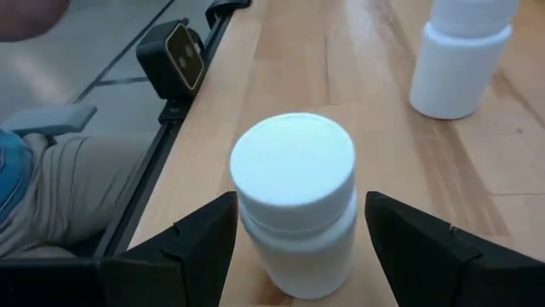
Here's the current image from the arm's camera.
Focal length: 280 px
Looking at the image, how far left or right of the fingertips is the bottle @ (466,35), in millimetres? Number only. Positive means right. +84
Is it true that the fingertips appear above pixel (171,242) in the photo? yes
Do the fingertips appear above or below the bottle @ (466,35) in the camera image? below
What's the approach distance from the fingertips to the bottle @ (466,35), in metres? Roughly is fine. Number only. 0.05
